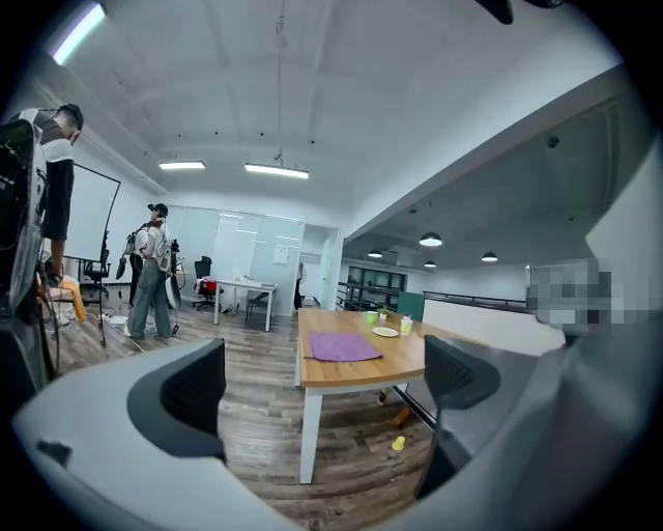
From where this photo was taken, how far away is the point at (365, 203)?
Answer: It's 120.7 in away.
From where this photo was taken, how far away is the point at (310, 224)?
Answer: It's 153.4 in away.
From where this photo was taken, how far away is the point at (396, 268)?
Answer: It's 230.6 in away.
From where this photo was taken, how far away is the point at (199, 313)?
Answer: It's 97.3 in away.
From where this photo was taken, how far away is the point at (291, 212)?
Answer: It's 149.7 in away.
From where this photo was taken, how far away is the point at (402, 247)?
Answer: It's 224.1 in away.
